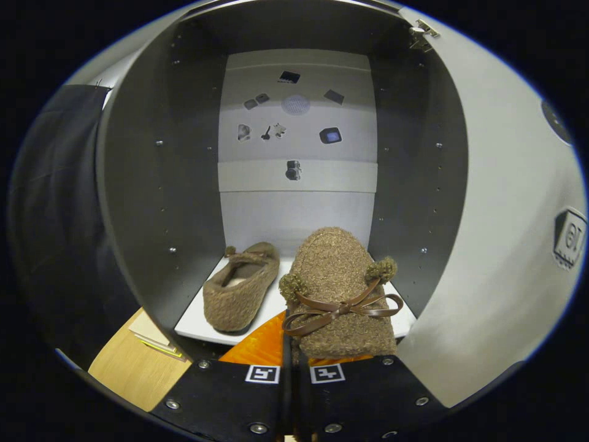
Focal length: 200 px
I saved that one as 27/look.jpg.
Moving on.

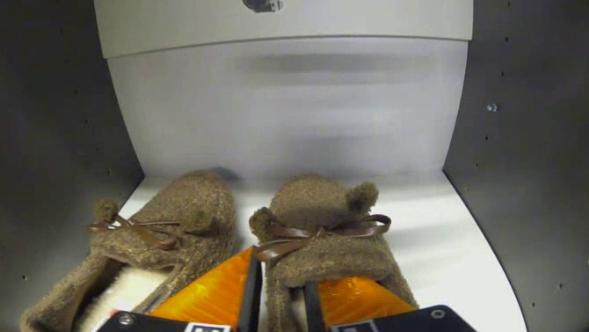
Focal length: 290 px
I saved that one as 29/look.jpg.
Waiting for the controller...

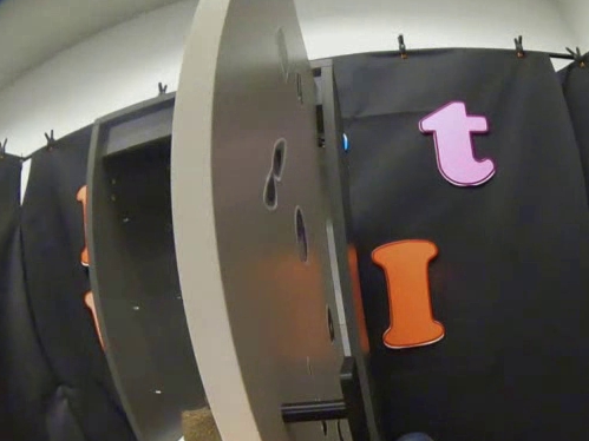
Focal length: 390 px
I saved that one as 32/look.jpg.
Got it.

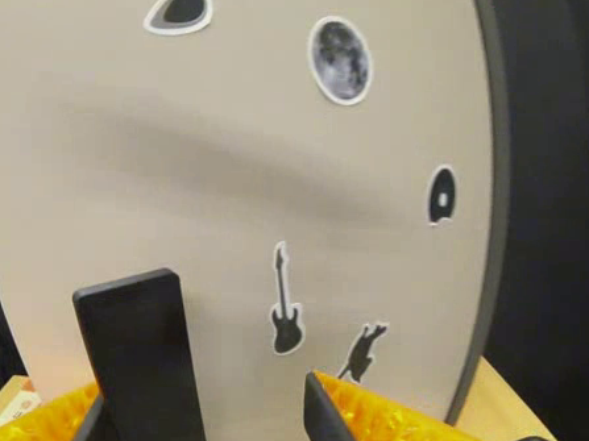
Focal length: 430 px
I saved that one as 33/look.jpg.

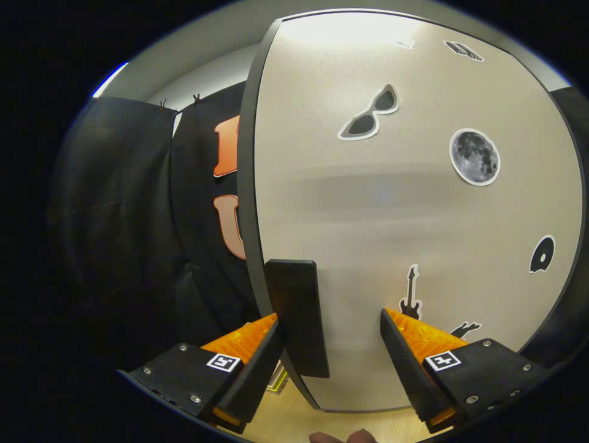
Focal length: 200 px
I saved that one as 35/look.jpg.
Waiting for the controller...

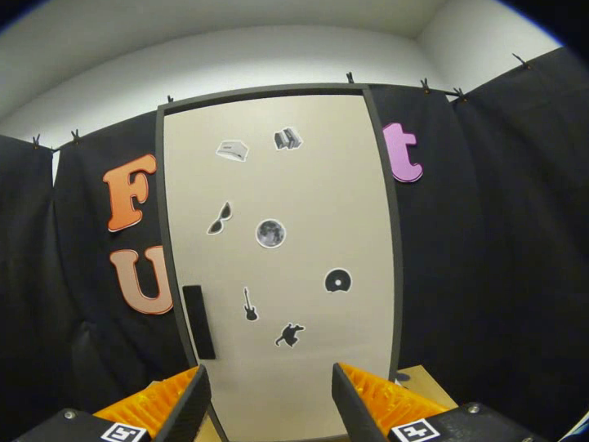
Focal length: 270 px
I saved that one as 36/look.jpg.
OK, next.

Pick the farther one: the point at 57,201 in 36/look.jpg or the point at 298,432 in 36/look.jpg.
point at 57,201 in 36/look.jpg

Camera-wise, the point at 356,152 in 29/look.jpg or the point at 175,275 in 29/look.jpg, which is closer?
point at 175,275 in 29/look.jpg

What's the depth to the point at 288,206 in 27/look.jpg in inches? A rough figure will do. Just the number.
17

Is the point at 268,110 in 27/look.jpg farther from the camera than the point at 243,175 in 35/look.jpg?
yes

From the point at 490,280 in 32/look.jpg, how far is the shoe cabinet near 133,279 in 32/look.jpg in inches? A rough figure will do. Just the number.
31

